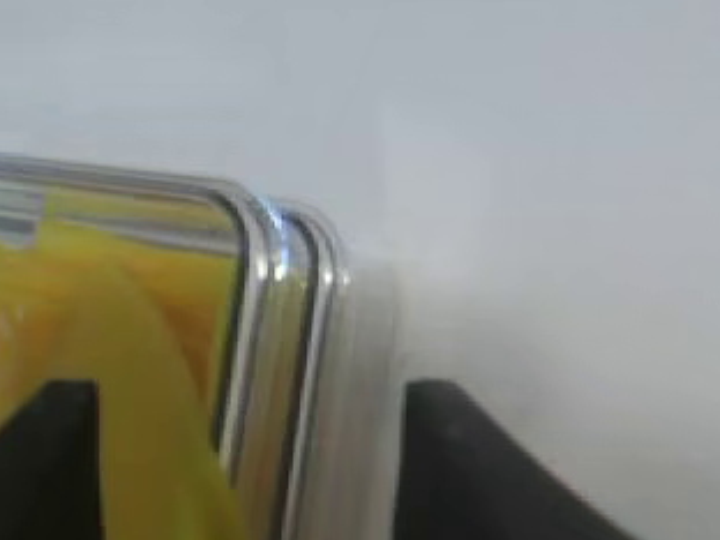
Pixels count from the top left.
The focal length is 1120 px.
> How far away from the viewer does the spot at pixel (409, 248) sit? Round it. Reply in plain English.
In this image, the depth of the spot at pixel (409, 248) is roughly 8 in.
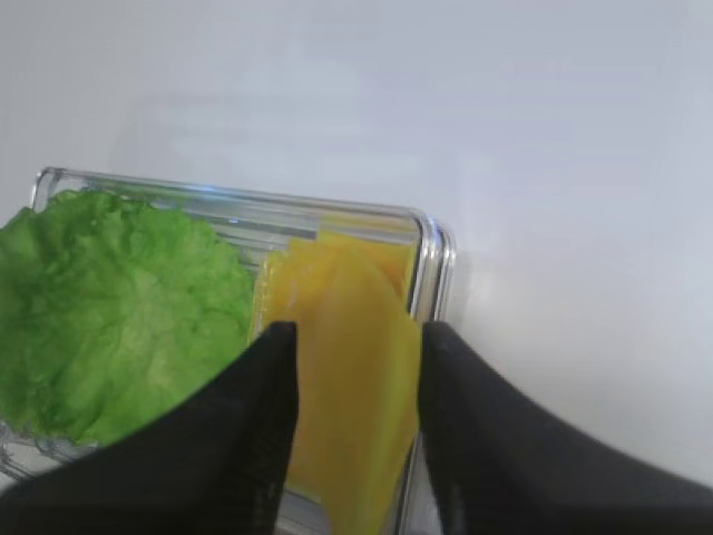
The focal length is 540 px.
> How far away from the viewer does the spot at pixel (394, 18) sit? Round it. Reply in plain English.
In this image, the depth of the spot at pixel (394, 18) is roughly 10 in.
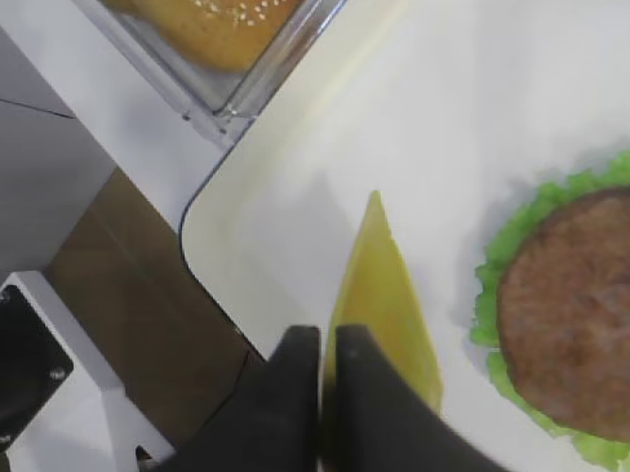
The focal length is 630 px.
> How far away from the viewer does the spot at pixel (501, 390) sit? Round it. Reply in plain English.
In this image, the depth of the spot at pixel (501, 390) is roughly 10 in.
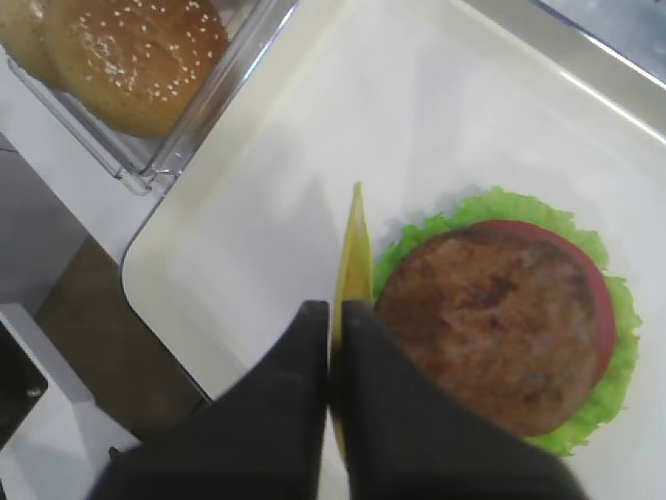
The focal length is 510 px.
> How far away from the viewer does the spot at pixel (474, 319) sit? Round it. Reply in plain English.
In this image, the depth of the spot at pixel (474, 319) is roughly 8 in.
